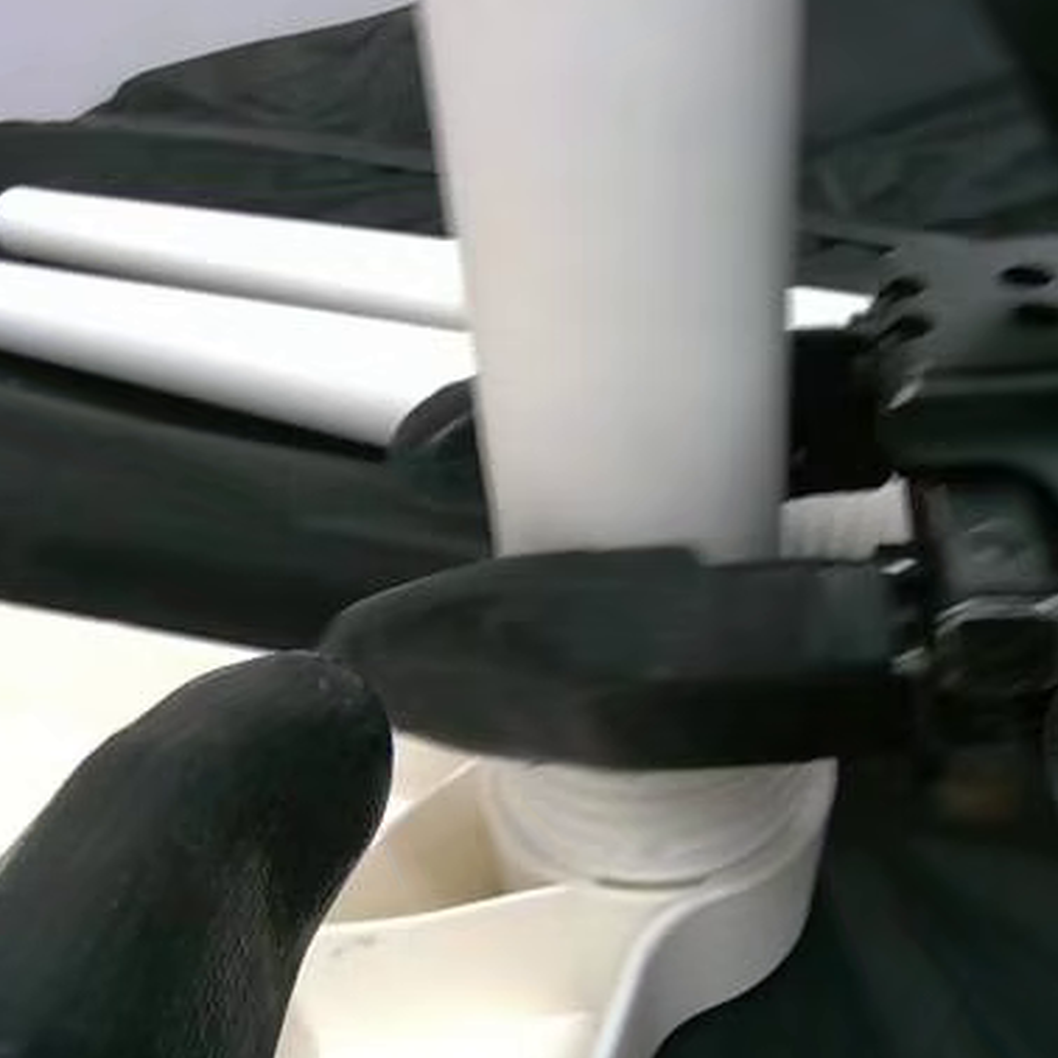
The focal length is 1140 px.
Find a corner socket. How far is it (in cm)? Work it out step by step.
Position in the image: (639, 843)
Edges: (487, 822), (820, 825)
Apparent span = √((820 - 487)² + (825 - 822)²) = 333 px
True span ≈ 4.8 cm
Distance = focal length × true span / apparent span = 1140 × 4.8 / 333 = 16.4 cm
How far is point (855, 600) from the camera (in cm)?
11.4
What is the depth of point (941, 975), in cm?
17.8
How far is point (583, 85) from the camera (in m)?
0.106
